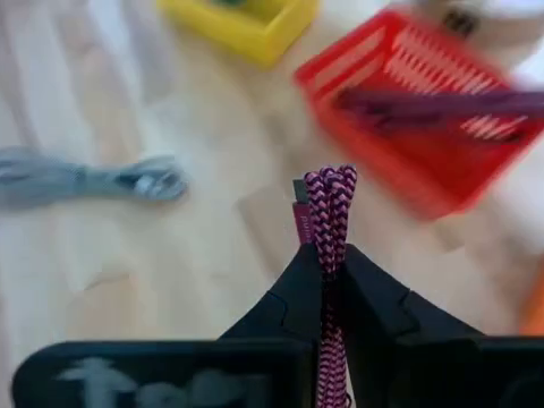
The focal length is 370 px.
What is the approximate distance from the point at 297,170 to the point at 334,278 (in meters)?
0.21

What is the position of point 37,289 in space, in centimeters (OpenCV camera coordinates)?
(-16.8, 6.1, 27.6)

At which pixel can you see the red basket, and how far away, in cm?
(436, 135), 29.1 cm

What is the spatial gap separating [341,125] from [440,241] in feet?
0.36

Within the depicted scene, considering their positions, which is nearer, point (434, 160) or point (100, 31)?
point (434, 160)

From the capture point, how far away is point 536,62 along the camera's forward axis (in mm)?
315

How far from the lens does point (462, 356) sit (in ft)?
0.13

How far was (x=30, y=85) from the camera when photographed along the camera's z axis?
365 millimetres

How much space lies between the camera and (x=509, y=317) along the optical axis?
231mm

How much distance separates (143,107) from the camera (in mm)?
339

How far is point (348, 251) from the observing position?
101 mm

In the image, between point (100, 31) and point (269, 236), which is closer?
point (269, 236)

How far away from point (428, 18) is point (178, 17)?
24.3 centimetres

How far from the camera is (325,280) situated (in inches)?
3.54

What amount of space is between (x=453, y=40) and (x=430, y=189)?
209mm

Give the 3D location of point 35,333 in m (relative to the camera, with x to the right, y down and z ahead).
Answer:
(-0.161, 0.089, 0.263)

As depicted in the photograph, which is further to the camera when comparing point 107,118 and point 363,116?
point 107,118

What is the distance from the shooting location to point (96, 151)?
0.32 metres

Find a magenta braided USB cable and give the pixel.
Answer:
[328,194]
